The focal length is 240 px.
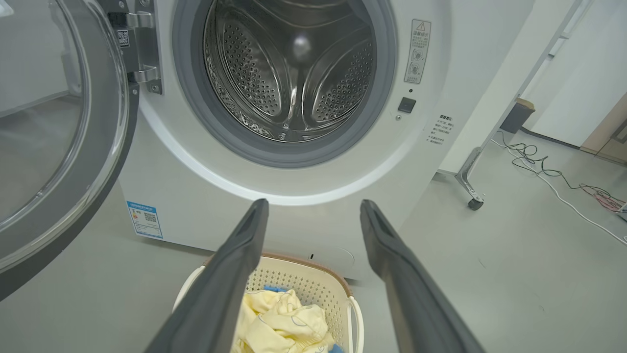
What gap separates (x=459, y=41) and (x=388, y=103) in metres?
0.117

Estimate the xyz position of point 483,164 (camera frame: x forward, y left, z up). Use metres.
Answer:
(1.546, -1.116, 0.042)

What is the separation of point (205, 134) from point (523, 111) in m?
3.249

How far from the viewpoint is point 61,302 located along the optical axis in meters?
0.435

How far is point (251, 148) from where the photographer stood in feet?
1.410

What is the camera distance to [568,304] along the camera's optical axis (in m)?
0.724

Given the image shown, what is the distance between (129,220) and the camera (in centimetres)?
61.6

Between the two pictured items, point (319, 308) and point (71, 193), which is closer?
point (71, 193)

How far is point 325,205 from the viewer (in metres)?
0.468

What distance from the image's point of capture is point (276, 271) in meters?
0.491

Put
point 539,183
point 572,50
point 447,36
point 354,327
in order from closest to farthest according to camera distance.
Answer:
point 447,36, point 354,327, point 539,183, point 572,50

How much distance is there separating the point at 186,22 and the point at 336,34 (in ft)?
1.183

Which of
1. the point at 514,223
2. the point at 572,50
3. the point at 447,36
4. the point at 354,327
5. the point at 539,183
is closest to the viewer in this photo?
the point at 447,36

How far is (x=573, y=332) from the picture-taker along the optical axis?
63.9 cm

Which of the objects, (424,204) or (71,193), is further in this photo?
(424,204)

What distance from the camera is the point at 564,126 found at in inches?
100.19

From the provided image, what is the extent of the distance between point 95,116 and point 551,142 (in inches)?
144.66

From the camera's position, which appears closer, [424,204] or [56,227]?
[56,227]

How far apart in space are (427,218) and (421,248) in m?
0.186

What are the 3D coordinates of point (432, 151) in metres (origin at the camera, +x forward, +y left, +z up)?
(0.390, -0.196, 0.032)

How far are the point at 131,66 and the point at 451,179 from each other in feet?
4.486

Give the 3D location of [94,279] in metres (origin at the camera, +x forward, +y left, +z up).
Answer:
(0.485, 0.453, -0.225)

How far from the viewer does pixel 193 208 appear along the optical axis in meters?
0.493
